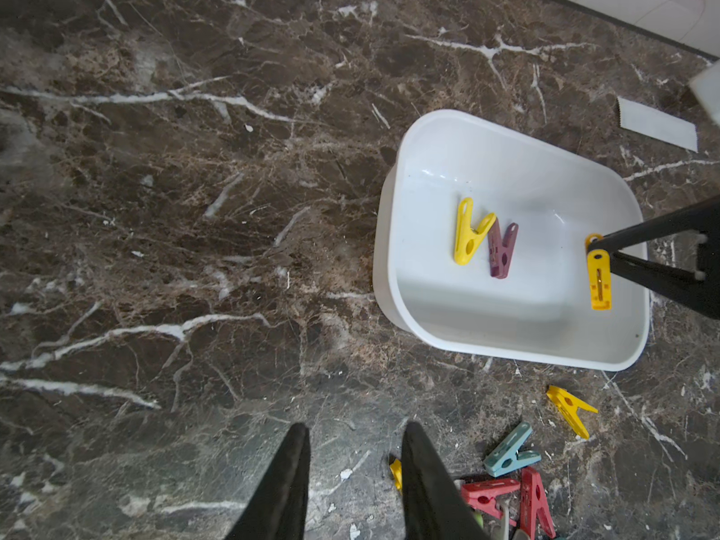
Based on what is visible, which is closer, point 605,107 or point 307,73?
point 307,73

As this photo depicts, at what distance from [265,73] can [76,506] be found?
310mm

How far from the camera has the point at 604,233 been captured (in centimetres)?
29.7

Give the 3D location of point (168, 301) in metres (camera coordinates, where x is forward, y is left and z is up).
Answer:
(0.206, 0.133, -0.021)

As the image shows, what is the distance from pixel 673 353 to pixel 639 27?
17.78 inches

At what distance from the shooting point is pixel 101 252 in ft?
0.648

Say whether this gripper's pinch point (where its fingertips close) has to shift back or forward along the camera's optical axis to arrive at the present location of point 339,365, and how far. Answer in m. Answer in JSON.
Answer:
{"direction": "forward", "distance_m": 0.143}

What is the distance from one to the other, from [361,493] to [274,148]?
263 millimetres

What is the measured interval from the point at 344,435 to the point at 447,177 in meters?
0.229

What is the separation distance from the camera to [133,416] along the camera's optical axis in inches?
7.55

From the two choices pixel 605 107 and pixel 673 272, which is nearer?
pixel 673 272

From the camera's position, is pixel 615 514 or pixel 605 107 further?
pixel 605 107

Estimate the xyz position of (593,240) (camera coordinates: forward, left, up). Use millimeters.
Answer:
(238, -181, 22)

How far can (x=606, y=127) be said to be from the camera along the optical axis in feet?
1.255

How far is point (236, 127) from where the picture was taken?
23.6 cm

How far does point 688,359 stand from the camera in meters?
0.372

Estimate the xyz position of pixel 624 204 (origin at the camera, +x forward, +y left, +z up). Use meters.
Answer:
(0.279, -0.240, 0.056)

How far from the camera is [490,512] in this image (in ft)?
0.822

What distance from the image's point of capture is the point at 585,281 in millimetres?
311

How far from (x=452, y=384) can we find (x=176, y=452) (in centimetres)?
21.6

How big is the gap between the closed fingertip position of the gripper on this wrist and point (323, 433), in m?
0.150

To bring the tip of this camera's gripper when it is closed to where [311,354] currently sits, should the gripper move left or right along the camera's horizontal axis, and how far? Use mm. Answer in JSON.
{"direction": "left", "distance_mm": 36}

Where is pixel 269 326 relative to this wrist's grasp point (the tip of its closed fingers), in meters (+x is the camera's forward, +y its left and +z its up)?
(0.130, 0.066, 0.010)

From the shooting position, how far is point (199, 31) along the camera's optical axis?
0.778 feet

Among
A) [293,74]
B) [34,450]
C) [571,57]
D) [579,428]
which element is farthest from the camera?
[571,57]

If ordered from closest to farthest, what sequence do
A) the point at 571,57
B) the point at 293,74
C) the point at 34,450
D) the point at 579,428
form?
the point at 34,450 < the point at 293,74 < the point at 579,428 < the point at 571,57

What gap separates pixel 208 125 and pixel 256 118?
0.120ft
